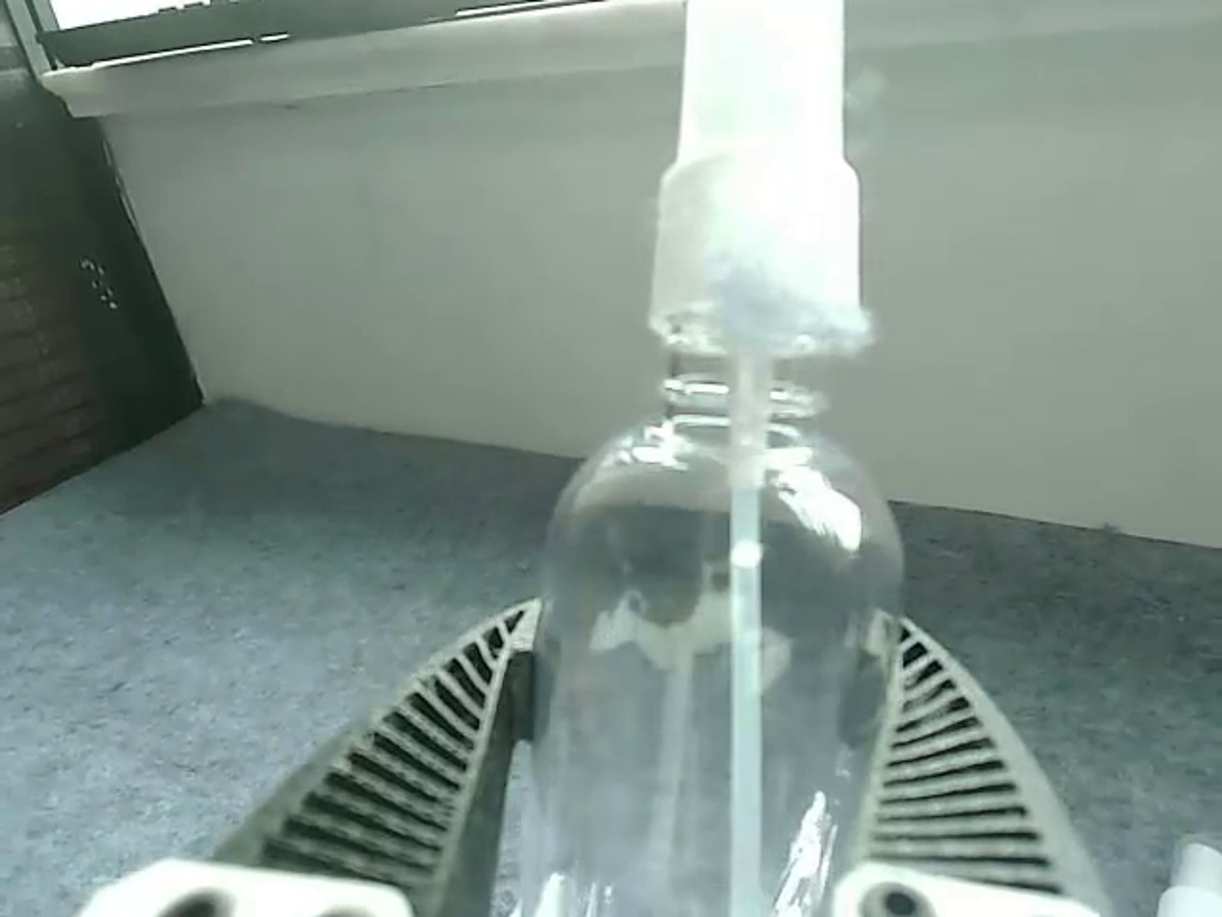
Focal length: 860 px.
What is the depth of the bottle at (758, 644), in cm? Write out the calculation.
Real size ≈ 4.3 cm
Edge pixels: (538, 631), (893, 653)
Apparent size = √((893 − 538)² + (653 − 631)²) = 356 px
Depth = focal length × real size ÷ apparent size = 860 × 4.3 ÷ 356 = 10.4 cm
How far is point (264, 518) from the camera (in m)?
0.58
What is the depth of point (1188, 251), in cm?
37.6
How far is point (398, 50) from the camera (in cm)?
48.7
